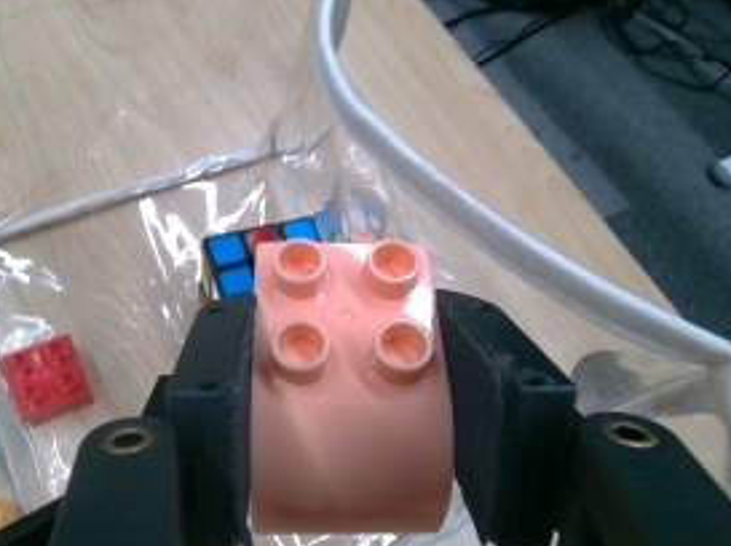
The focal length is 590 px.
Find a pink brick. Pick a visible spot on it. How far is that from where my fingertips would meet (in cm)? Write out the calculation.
Where the fingertips would meet: pixel (342, 331), depth ≈ 11.2 cm
Pink brick: pixel (346, 378), depth ≈ 9.1 cm
Forward = object depth − fingertip depth = 9.1 − 11.2 = -2.1 cm
Right of the fingertips ≈ -0.1 cm
Down from the fingertips ≈ 0.6 cm
Total distance = √(forward² + right² + down²) = √((-2.1)² + (-0.1)² + 0.6²) = 2.2 cm
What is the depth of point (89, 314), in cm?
30.3
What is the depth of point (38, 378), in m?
0.265
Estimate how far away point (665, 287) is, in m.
1.233
